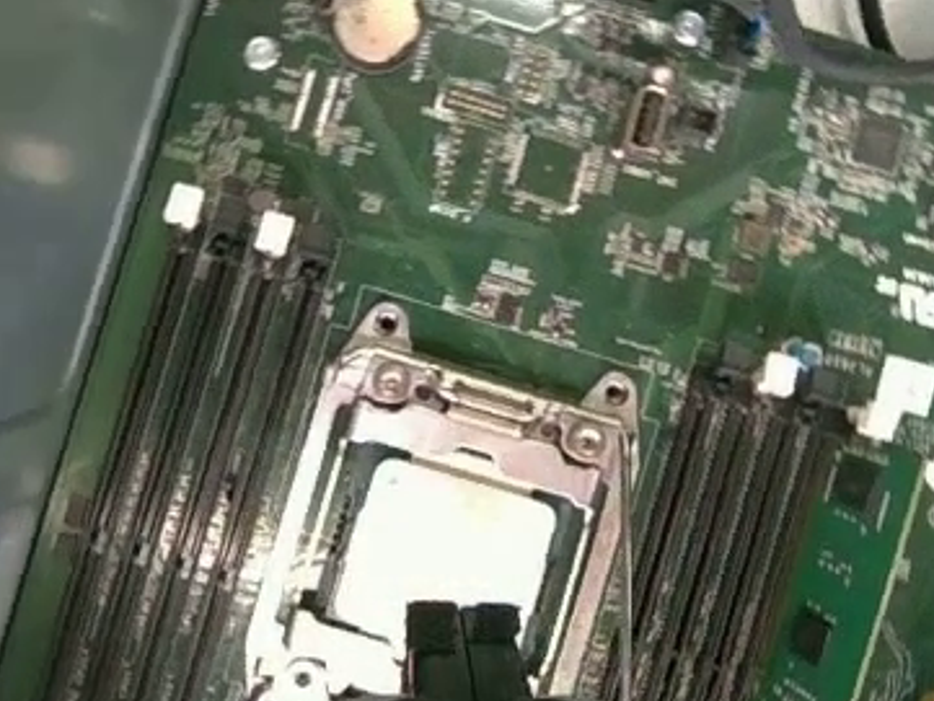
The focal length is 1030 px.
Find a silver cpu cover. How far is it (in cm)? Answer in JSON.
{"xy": [456, 487], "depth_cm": 23.1}
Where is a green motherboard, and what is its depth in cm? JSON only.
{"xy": [883, 332], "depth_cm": 24.2}
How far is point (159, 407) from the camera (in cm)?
23.6
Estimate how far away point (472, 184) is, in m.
0.24
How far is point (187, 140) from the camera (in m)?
0.24
